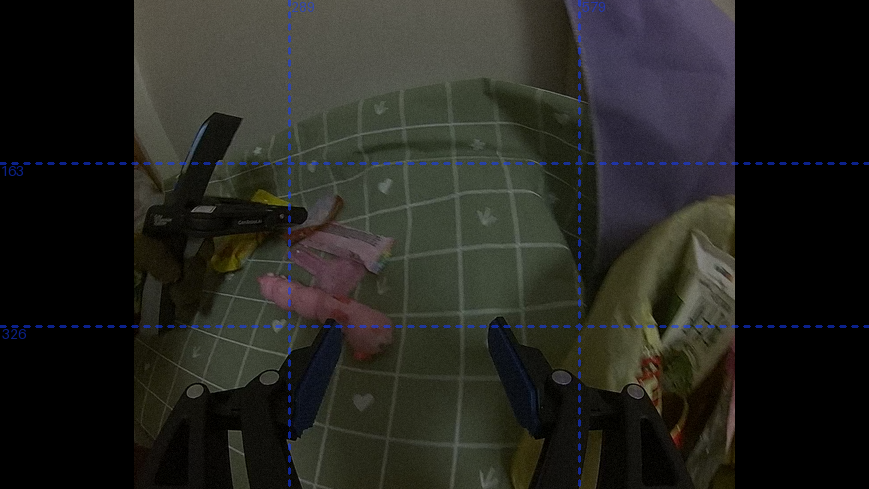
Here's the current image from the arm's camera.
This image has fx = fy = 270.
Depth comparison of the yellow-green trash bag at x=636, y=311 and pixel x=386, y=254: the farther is pixel x=386, y=254.
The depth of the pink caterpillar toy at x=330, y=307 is 7.5 in.
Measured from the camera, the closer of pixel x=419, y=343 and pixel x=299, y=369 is pixel x=299, y=369.
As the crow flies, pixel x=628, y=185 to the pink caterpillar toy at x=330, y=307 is 9.9 in.
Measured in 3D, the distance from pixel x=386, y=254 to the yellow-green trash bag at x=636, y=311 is 7.9 in.
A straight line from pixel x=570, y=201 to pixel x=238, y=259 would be 14.4 in long.
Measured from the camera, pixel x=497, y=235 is 8.5 in away.
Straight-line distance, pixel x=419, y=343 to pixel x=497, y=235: 4.1 in.
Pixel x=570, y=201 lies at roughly 10.0 in from the camera.
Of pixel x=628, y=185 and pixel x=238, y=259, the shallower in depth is pixel x=628, y=185.
